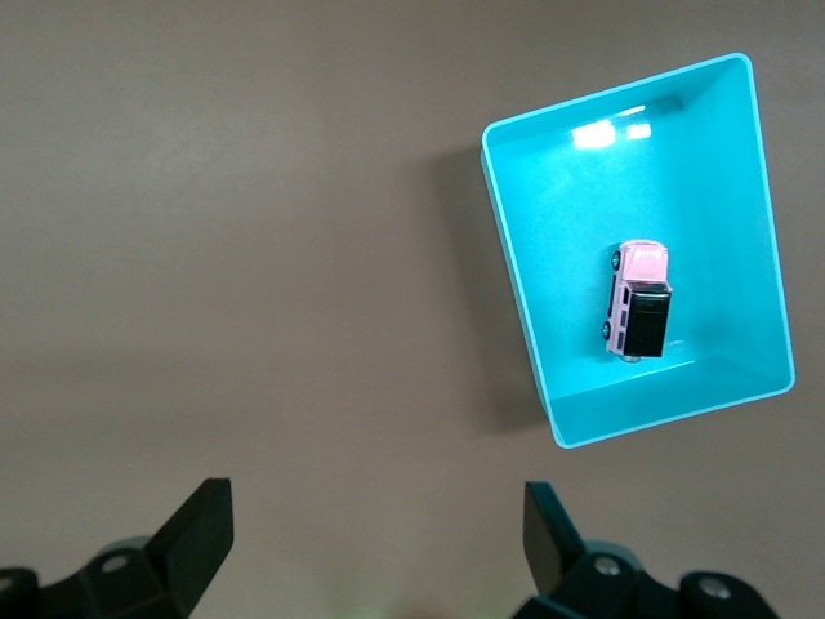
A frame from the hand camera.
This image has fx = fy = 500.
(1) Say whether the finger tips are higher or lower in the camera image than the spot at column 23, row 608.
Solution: higher
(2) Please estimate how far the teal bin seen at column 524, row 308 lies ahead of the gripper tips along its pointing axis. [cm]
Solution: 32.4
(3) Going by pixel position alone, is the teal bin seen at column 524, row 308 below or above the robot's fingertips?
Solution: above
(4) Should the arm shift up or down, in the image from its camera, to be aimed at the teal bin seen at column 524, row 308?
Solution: up
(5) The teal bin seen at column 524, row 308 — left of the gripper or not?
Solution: no
